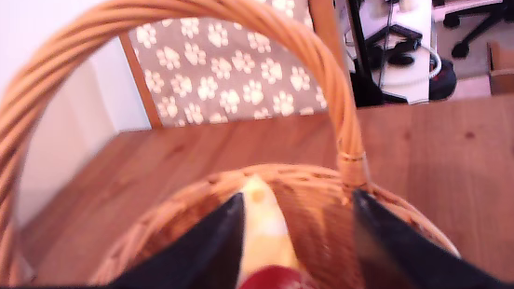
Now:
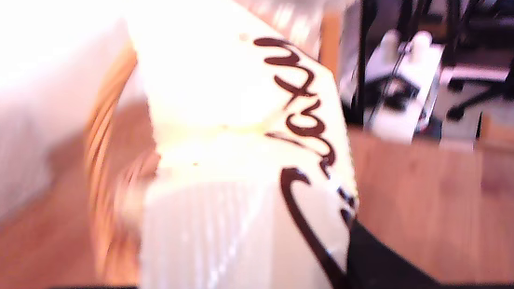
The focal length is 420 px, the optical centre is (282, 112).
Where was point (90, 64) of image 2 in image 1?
[16, 67]
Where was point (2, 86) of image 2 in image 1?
out of view
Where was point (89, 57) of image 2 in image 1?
[11, 58]
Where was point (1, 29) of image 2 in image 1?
out of view
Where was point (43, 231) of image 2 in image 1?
hidden
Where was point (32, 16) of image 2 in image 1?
out of view
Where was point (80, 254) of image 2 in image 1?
out of view
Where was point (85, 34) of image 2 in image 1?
out of view
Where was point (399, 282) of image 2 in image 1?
on the gripper
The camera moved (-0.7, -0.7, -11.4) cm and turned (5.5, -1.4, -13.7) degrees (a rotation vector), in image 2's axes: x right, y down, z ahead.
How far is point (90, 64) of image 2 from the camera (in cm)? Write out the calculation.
In image 1: (16, 67)
Lens distortion: small
With the camera's turn undone = (16, 67) rotated by (-5.5, 1.4, 13.7) degrees = (46, 49)
Disparity in x = 46 - 90 = -44 px
Pixels from centre = 46 - 282 = -236 px
Depth = (focal length · move right - pixels from centre · move ahead) / disparity = (420 · (-0.7) - (-236) · (-11.4)) / (-44) = (-294 - 2690.4) / (-44) = -2984.4 / (-44) = 67.8 cm
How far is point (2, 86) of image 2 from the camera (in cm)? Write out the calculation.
In image 1: out of view, so can't triangulate
Depth by eye ≈ 55.7 cm
